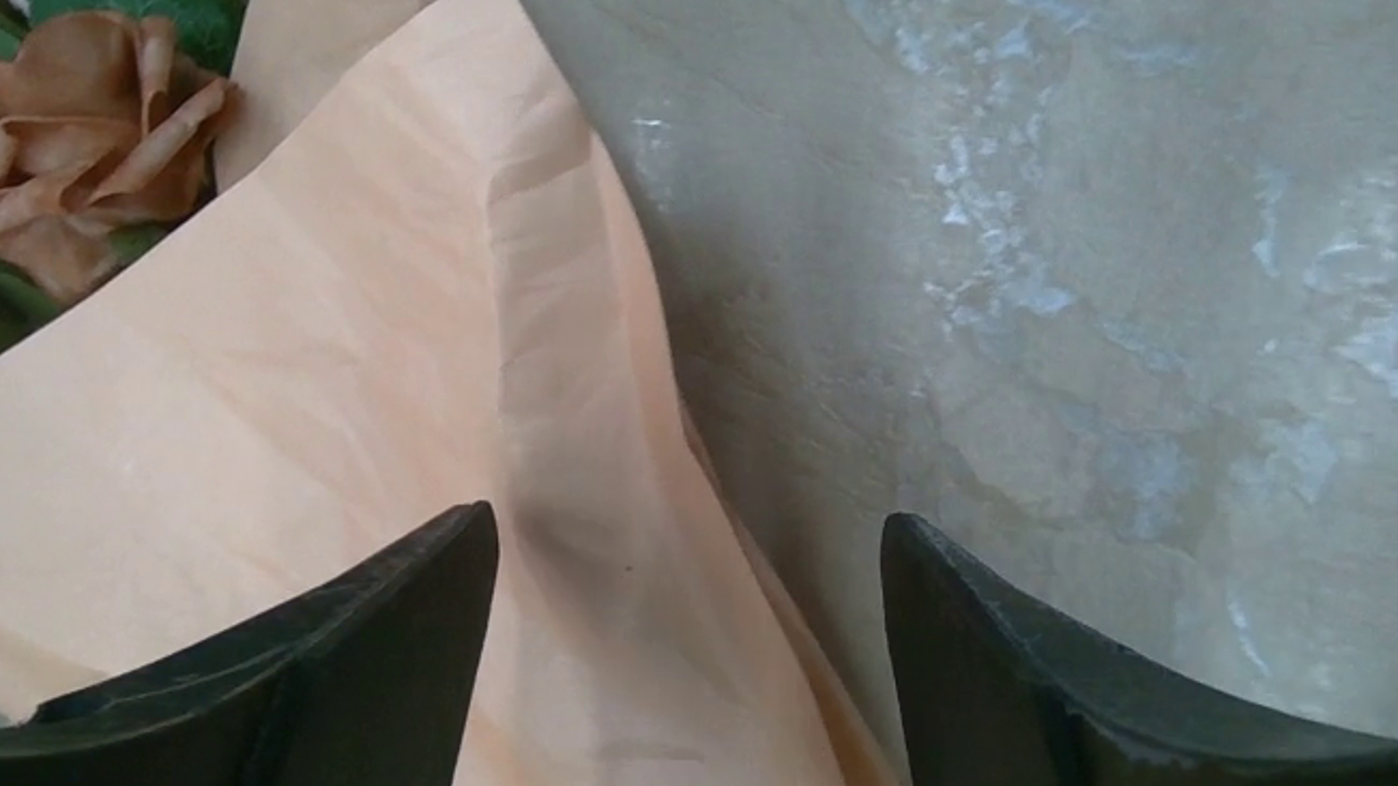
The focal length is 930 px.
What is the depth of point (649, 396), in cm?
15.0
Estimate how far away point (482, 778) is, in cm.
18.7
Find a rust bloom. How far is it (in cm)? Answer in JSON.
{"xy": [93, 121], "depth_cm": 16.4}
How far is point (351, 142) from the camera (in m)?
0.151
